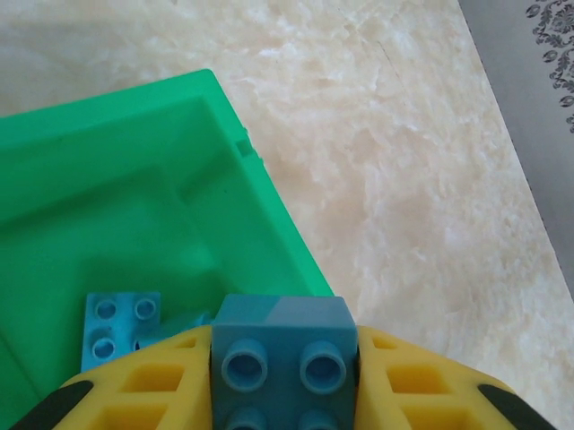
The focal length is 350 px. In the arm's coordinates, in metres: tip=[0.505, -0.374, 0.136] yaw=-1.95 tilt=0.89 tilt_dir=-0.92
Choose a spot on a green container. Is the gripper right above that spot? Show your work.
Green container: at (135, 206)
Spot straight below the gripper: (284, 346)
Error right in the image ≈ -0.024 m
Error up in the image ≈ 0.065 m
Image right, in the arm's axes = (cos(yaw), sin(yaw)) = (cos(-1.95), sin(-1.95)) = (-0.370, -0.929)
Image up, in the arm's axes = (-sin(yaw), cos(yaw)) = (0.929, -0.370)
Move = error right × image right + error up × image up = -0.024 × (-0.370, -0.929) + 0.065 × (0.929, -0.370) = (0.069, -0.002) m
New position = tip + move = (0.505, -0.374) + (0.069, -0.002) = (0.574, -0.376) m
Length of the move = √(0.069² + (-0.002)²) = 0.069 m
Lined up (within 0.02 m)? 0.069 ≥ 0.02, so no
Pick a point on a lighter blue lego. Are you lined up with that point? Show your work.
Lighter blue lego: at (121, 327)
Spot straight below the gripper: (284, 346)
Error right in the image ≈ -0.027 m
Error up in the image ≈ 0.002 m
Image right, in the arm's axes = (cos(yaw), sin(yaw)) = (cos(-1.95), sin(-1.95)) = (-0.370, -0.929)
Image up, in the arm's axes = (-sin(yaw), cos(yaw)) = (0.929, -0.370)
Move = error right × image right + error up × image up = -0.027 × (-0.370, -0.929) + 0.002 × (0.929, -0.370) = (0.012, 0.024) m
New position = tip + move = (0.505, -0.374) + (0.012, 0.024) = (0.517, -0.350) m
Length of the move = √(0.012² + 0.024²) = 0.027 m
Lined up (within 0.02 m)? 0.027 ≥ 0.02, so no
